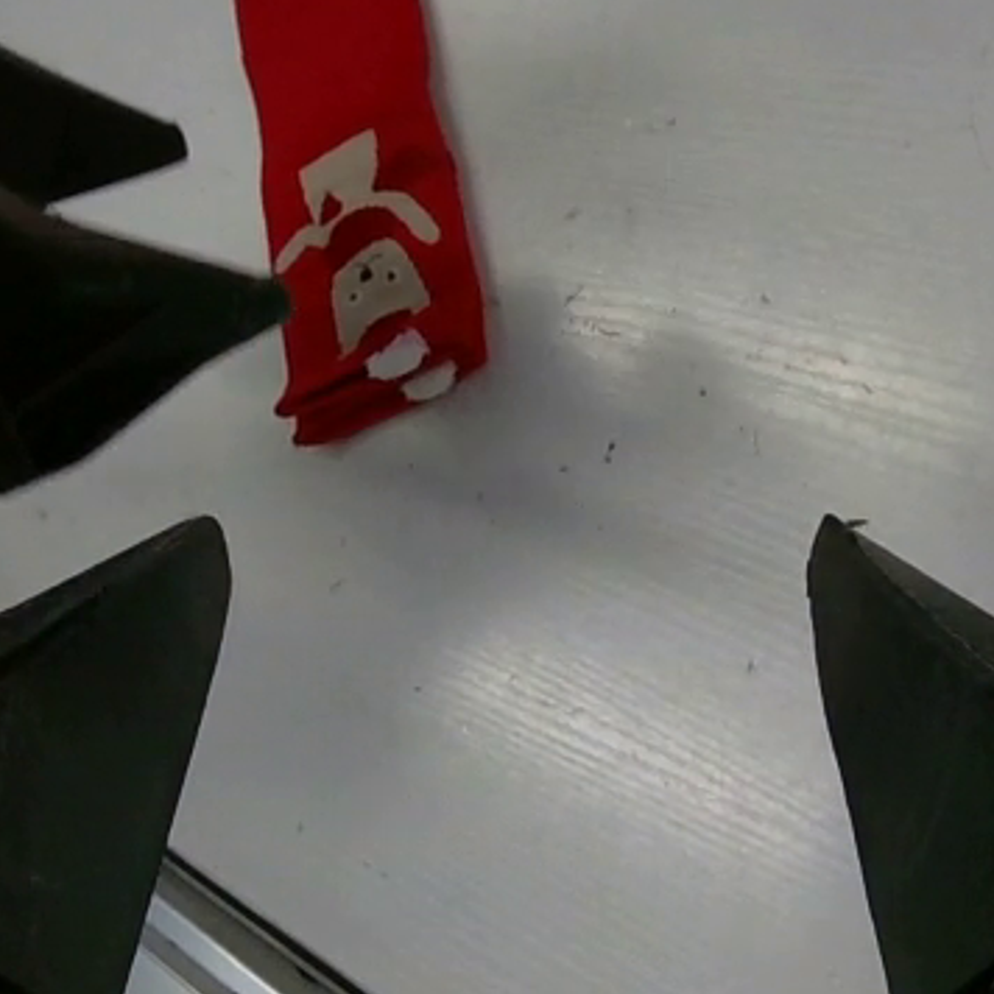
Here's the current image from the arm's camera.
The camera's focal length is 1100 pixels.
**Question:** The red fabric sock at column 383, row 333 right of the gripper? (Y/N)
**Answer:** N

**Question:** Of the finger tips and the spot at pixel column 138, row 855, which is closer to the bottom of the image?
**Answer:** the spot at pixel column 138, row 855

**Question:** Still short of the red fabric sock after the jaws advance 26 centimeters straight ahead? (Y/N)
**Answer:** N

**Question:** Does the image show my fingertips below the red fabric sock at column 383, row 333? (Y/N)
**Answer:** Y

